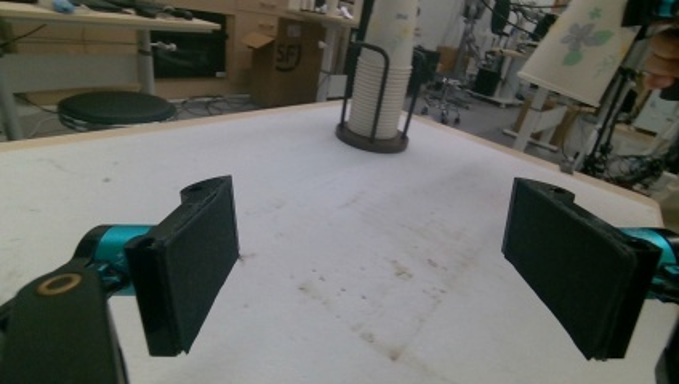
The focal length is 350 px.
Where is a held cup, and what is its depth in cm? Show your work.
Location: (580, 48)
Edges: (552, 27), (619, 65)
Size in pixels = sqrt((619 - 552)**2 + (65 - 27)**2) = 77 px
True size ~ 6.0 cm
Distance = focal length * true size / size in pixels = 350 * 6.0 / 77 = 27.3 cm
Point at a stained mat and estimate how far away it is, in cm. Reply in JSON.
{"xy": [337, 240], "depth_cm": 28.0}
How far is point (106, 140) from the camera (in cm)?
36.9
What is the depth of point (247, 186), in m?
0.332
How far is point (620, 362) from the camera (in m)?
0.216
